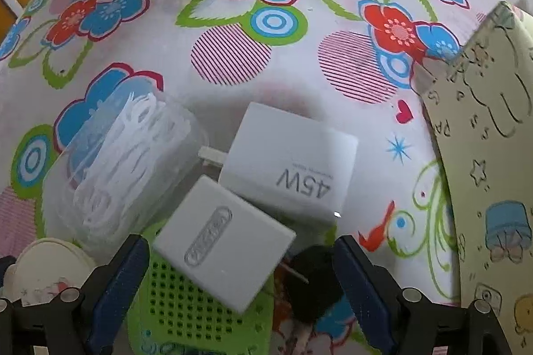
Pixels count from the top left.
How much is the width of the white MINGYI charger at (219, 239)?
4 centimetres

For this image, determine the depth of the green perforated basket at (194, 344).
11 centimetres

